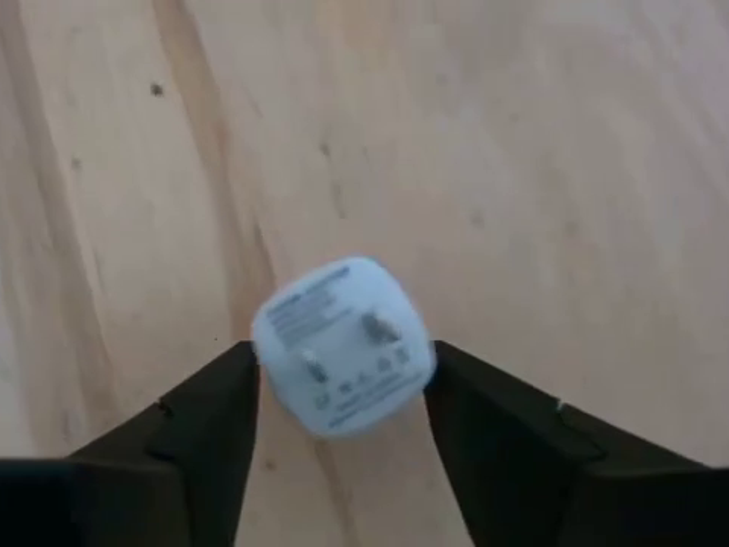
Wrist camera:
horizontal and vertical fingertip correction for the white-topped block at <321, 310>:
left 0.5 cm, then up 1.7 cm
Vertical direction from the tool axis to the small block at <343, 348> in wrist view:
up
